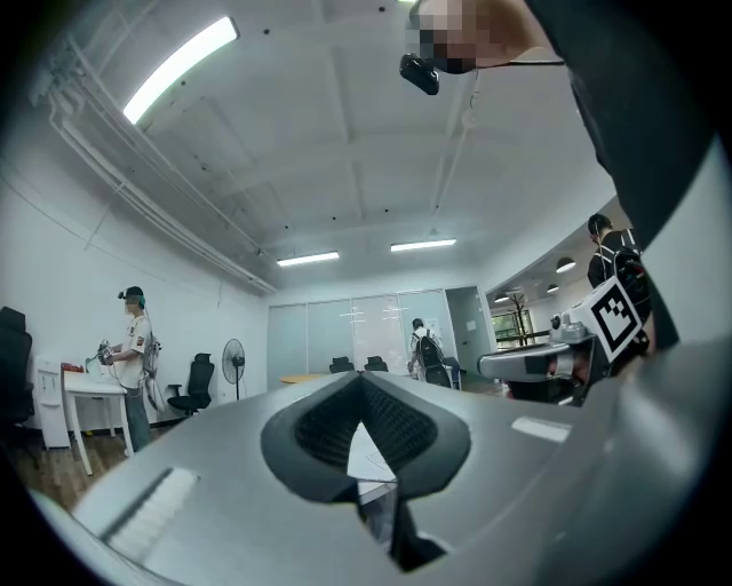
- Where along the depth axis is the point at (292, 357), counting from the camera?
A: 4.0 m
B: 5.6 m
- A
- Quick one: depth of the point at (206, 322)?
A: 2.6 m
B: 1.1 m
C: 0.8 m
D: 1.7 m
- A
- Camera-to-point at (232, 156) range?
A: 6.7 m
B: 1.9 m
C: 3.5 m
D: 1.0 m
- B
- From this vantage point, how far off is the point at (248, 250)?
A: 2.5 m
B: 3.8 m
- B
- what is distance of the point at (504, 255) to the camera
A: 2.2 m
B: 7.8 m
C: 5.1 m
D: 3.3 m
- D
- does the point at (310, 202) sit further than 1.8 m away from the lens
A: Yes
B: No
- A
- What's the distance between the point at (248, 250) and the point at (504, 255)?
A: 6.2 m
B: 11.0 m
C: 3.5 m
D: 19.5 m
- A
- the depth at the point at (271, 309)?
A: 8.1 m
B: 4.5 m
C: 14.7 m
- B
